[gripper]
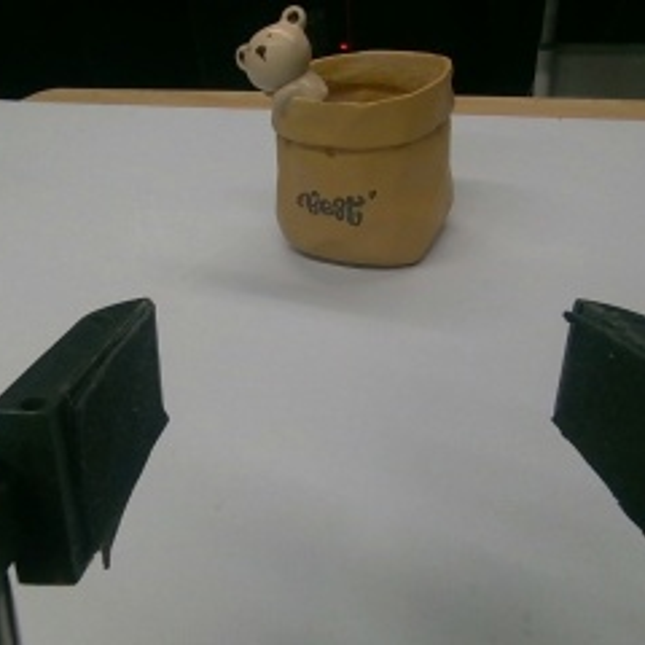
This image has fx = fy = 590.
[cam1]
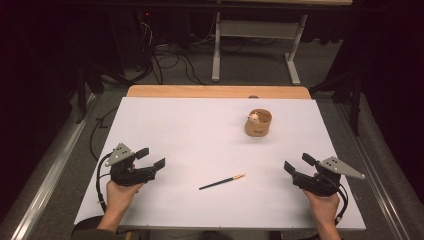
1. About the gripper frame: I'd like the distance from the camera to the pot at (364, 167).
9.2 inches
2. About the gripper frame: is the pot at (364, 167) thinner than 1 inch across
no
